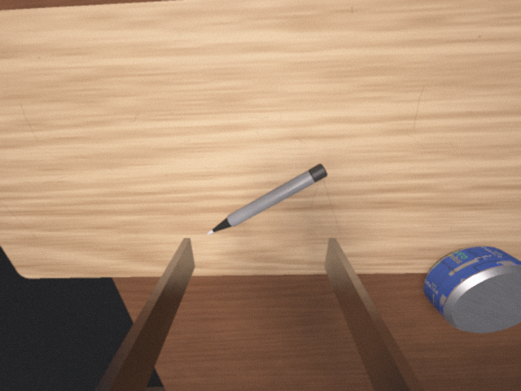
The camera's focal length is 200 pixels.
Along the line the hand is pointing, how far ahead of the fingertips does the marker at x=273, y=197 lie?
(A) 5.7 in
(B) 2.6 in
B
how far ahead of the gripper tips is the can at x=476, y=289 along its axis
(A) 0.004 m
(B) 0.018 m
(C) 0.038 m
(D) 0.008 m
C
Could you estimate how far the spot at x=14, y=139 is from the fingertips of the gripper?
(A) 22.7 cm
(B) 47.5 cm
A
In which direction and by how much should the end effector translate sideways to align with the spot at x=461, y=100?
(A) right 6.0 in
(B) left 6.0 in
A
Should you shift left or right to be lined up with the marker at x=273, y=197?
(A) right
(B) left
A
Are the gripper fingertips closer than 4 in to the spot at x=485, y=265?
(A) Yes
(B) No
B
